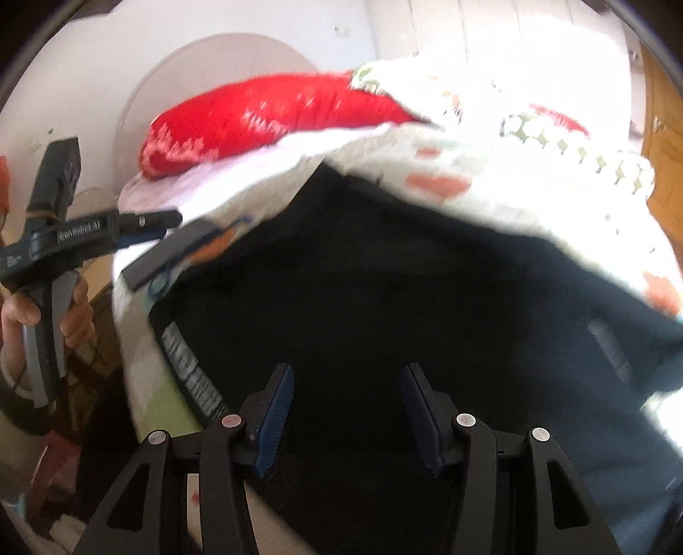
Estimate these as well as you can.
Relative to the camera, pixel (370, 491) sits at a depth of 108 millimetres.
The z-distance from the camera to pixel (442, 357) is 144 millimetres.
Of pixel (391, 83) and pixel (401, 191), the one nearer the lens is pixel (401, 191).
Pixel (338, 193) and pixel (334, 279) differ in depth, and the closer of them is pixel (334, 279).
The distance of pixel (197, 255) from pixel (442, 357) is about 297 millimetres.
